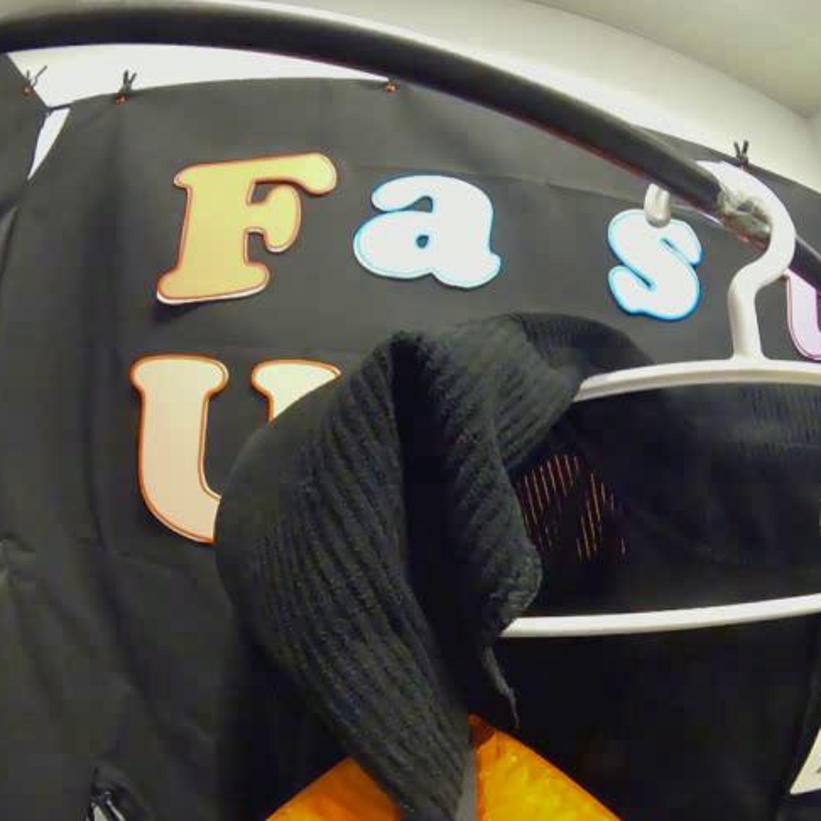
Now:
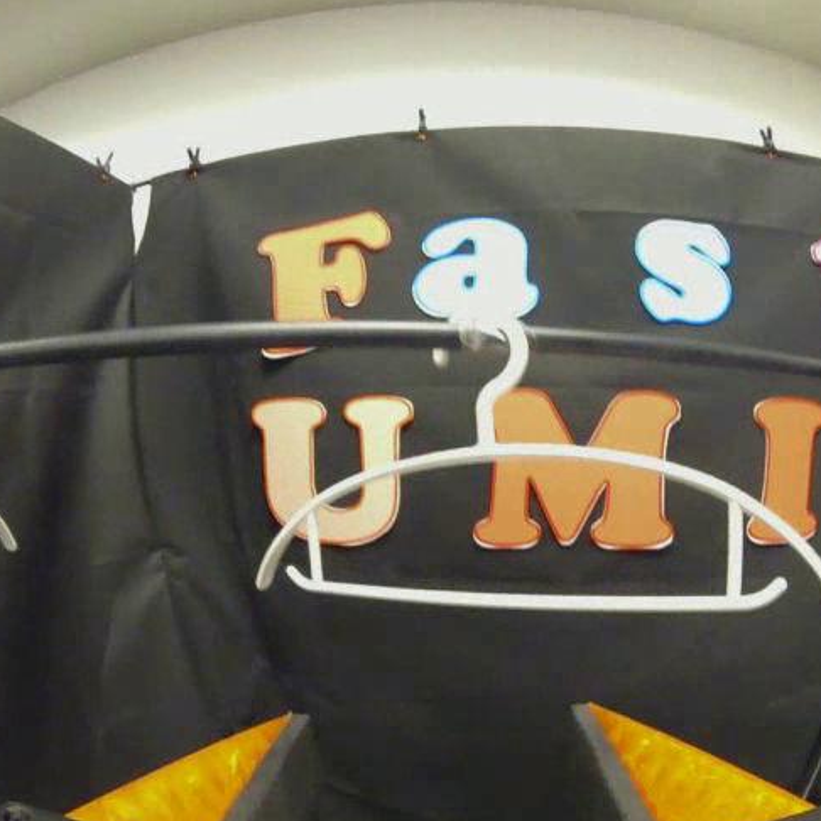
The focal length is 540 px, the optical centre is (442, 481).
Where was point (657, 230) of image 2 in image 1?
[632, 218]
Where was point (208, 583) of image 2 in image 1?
[59, 587]
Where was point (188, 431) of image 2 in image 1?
[47, 394]
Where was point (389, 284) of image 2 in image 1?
[326, 233]
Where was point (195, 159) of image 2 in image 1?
[128, 84]
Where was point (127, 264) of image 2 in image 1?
[17, 187]
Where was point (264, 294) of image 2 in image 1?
[172, 230]
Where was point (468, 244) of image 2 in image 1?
[426, 201]
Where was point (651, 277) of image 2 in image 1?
[621, 265]
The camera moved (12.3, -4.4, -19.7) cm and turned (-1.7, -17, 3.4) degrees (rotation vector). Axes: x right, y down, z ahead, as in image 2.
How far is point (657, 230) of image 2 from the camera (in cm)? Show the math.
Same point in image 1: (632, 218)
Lens distortion: too large to triangulate
Depth ~ 91.2 cm
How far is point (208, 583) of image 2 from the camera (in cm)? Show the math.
Same point in image 1: (59, 587)
Lens distortion: too large to triangulate
Depth ~ 112.1 cm
